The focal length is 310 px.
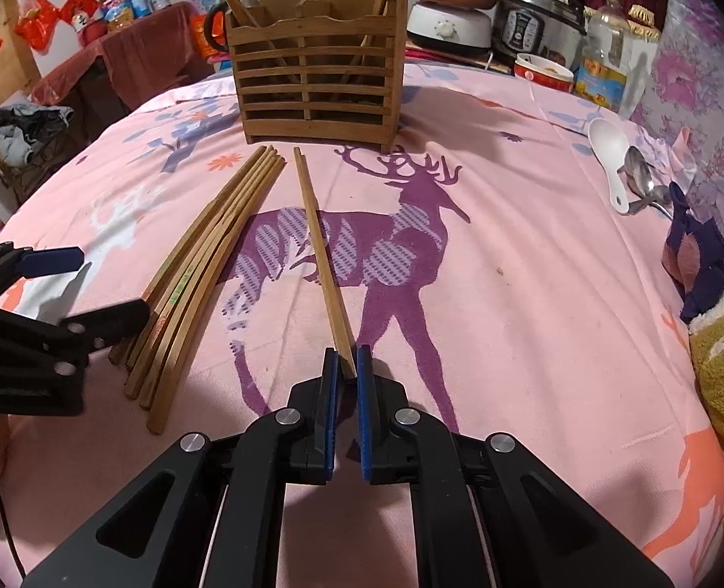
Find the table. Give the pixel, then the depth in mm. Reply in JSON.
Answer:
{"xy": [521, 309], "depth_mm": 141}

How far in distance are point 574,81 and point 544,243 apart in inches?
22.06

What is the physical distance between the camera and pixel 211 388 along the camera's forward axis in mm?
119

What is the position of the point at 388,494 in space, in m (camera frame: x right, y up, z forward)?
(0.011, -0.074, 0.095)

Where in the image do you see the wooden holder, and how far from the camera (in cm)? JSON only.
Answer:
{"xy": [318, 86], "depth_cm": 20.4}

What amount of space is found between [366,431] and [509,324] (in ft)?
0.31

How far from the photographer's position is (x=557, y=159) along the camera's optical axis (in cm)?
24.1

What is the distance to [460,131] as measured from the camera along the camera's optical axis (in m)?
0.26

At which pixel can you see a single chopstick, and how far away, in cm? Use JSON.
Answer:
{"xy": [320, 259], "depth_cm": 16.0}

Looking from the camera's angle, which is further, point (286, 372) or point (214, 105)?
point (214, 105)

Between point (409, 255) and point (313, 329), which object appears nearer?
point (313, 329)

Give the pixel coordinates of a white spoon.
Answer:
(609, 156)

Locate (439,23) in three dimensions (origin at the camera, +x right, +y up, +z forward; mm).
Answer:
(194, 635, 494)

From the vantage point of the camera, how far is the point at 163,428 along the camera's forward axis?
0.345ft

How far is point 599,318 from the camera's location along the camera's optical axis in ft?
0.44

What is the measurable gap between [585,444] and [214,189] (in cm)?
28.3

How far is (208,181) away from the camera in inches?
8.41

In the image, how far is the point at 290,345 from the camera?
133mm

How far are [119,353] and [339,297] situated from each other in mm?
123

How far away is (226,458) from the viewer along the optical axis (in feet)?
0.22

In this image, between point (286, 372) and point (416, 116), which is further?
point (416, 116)
